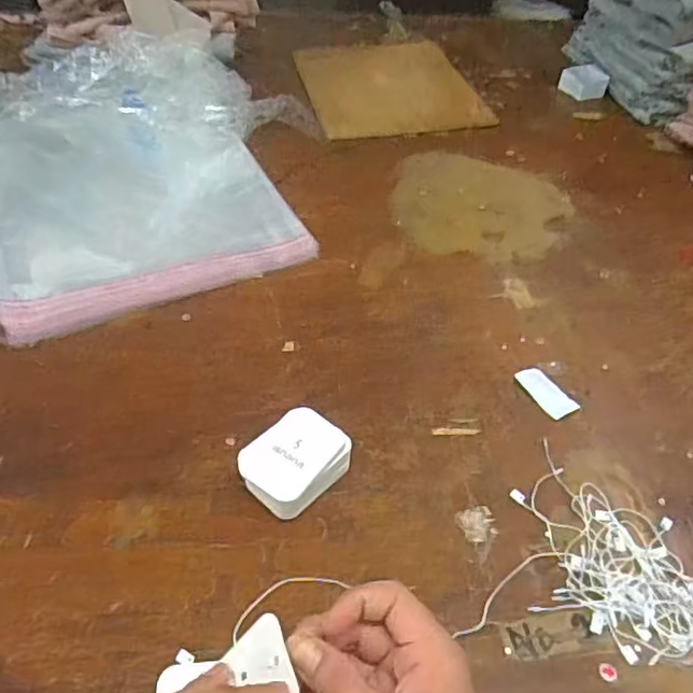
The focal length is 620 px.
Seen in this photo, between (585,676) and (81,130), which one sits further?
(81,130)

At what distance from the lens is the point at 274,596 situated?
393 millimetres

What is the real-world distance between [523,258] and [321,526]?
1.226 ft

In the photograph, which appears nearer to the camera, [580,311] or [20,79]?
[580,311]

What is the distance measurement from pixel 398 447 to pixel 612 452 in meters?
0.171

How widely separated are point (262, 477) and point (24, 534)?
16.9 cm

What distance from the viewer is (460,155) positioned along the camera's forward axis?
806mm

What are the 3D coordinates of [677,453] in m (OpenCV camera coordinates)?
(0.263, 0.085, 0.489)

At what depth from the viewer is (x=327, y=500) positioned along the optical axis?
0.447 meters

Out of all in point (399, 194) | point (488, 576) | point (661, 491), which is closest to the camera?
point (488, 576)

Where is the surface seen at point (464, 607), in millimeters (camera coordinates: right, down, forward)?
(76, 168, 397)

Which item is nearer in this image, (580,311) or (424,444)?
(424,444)

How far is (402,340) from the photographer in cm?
56.0

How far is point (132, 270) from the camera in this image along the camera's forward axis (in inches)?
24.00

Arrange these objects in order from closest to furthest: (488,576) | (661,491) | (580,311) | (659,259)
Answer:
(488,576) < (661,491) < (580,311) < (659,259)

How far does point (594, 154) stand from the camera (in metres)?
0.819

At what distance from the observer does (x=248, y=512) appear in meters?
0.436

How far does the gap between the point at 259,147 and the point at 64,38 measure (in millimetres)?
297

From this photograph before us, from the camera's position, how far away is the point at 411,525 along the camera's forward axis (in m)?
0.436

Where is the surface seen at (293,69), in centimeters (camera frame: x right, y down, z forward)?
(-8.1, -42.4, 94.2)

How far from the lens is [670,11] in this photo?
801 millimetres

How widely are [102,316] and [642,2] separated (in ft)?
2.721

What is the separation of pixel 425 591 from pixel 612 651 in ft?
0.391
